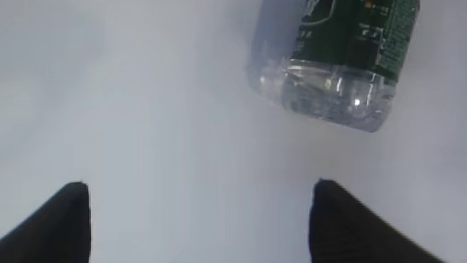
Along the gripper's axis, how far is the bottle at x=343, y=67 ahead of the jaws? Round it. 13 cm
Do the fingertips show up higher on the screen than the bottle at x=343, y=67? No
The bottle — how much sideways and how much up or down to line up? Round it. Right 8 cm and up 0 cm
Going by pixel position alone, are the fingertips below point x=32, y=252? No
